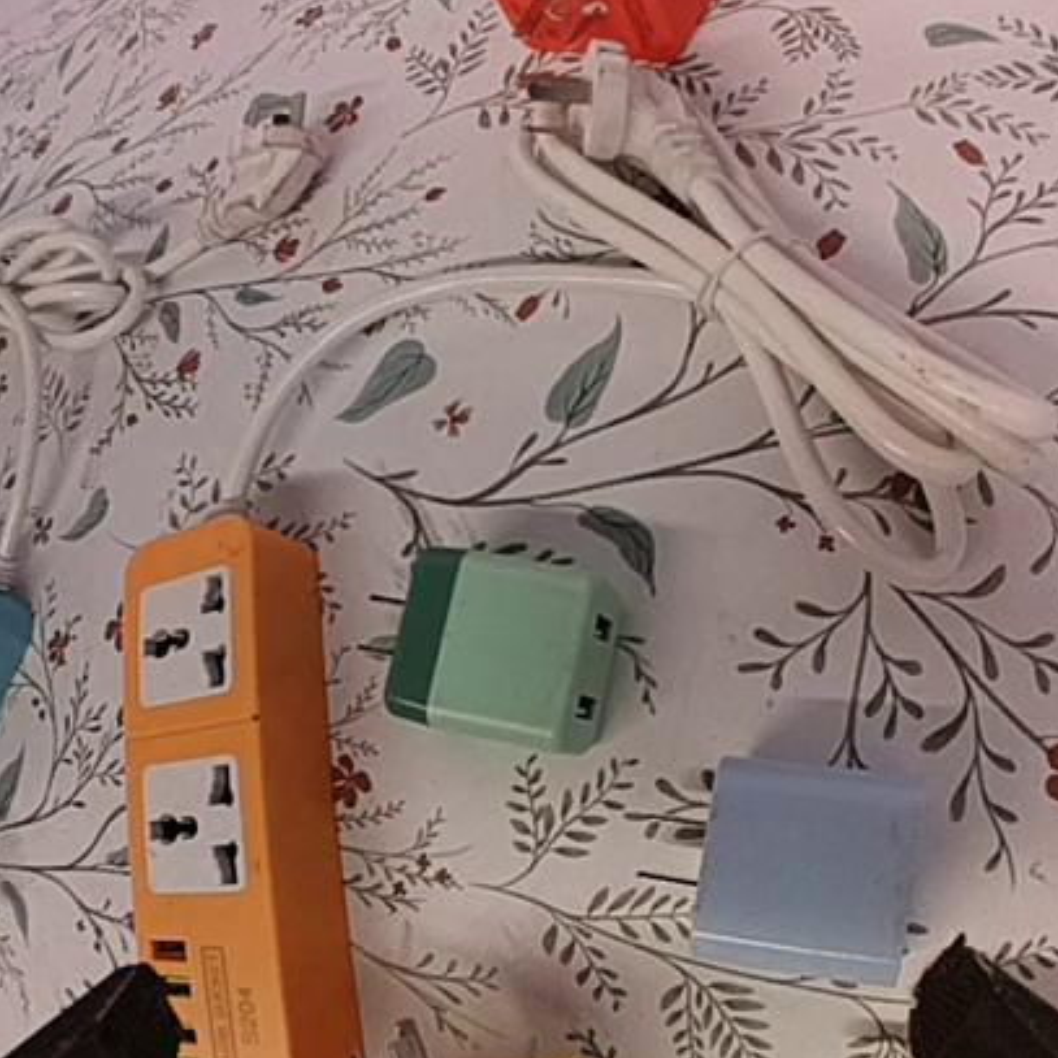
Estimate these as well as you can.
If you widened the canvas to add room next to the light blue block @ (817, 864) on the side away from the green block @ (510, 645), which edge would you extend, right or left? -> Right.
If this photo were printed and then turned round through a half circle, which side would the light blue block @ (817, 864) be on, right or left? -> Left.
